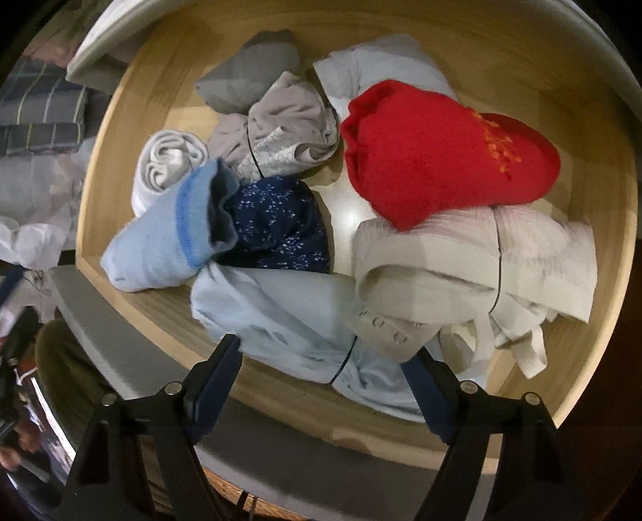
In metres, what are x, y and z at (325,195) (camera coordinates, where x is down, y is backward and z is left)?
(-0.053, -0.161, -0.004)

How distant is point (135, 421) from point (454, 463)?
0.303 ft

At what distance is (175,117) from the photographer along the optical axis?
0.597ft

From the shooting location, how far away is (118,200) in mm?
180

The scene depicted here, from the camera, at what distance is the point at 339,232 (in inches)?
6.42

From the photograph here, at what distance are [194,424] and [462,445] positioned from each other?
0.08 metres

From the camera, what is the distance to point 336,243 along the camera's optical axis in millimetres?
165

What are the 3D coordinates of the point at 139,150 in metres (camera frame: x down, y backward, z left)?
(-0.127, -0.179, 0.186)

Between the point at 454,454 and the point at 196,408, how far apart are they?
7.5cm

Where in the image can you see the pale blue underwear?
(281, 321)

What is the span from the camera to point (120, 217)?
0.19 metres

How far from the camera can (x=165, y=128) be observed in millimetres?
186

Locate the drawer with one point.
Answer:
(602,120)

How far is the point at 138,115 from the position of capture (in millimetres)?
155

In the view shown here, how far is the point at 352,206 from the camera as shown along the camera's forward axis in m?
0.16
